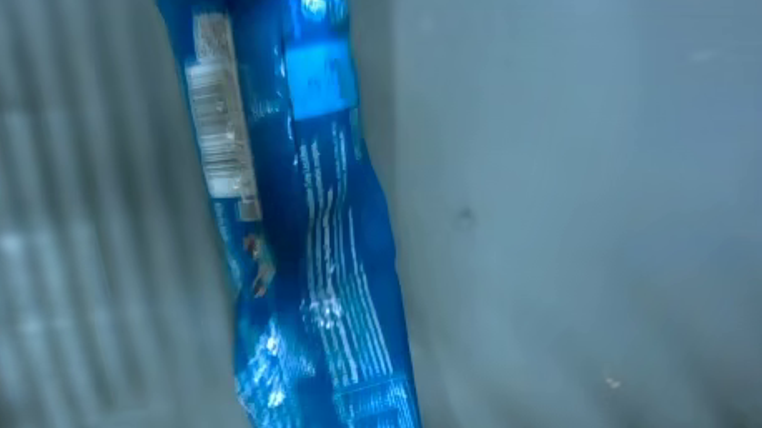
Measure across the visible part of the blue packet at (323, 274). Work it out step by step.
Real size ~ 5.3 cm
Opposite edges: (232, 291), (394, 261)
Size in the image = sqrt((394 - 232)**2 + (291 - 261)**2) = 165 px
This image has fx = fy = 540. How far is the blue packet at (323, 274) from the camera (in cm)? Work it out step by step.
Depth = focal length * real size / size in the image = 540 * 5.3 / 165 = 17.3 cm
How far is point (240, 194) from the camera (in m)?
0.159
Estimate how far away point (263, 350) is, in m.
0.173
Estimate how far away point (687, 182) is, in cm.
19.1
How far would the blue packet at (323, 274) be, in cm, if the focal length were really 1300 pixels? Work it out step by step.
Depth = focal length * real size / size in the image = 1300 * 5.3 / 165 = 41.8 cm
